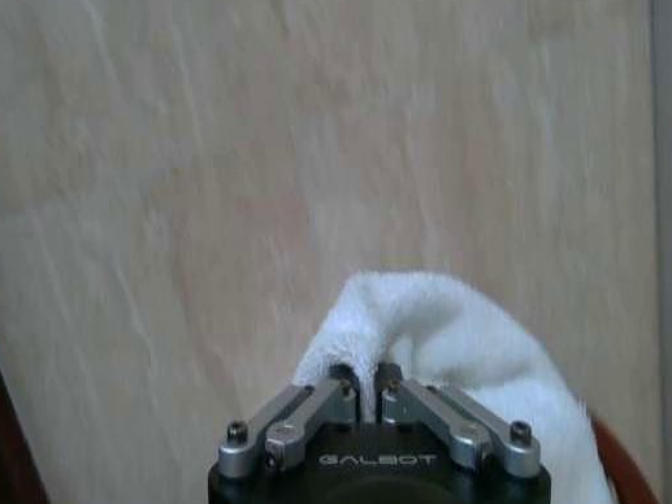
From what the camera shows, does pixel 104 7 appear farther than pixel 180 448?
No

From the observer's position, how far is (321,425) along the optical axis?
0.150 m

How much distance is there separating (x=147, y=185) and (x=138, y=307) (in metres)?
0.069

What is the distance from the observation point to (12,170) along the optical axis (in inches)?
11.12

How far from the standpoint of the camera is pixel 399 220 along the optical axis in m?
0.292

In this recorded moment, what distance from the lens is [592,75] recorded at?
27.2 cm

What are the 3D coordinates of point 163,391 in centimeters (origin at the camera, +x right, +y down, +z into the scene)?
(-13.0, 7.9, 32.0)

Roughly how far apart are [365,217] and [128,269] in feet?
0.559

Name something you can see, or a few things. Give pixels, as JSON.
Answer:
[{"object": "towel", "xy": [442, 333]}]

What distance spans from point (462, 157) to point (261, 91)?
13.8 cm

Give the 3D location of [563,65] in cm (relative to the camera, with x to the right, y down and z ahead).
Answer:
(15.0, -9.2, 27.0)

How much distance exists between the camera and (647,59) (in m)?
0.270

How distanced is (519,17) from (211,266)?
9.50 inches

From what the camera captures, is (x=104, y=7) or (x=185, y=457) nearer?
(x=104, y=7)

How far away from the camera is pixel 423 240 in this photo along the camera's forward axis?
29.5 centimetres

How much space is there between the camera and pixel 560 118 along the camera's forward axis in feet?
0.911

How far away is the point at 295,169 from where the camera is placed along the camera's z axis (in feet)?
0.929
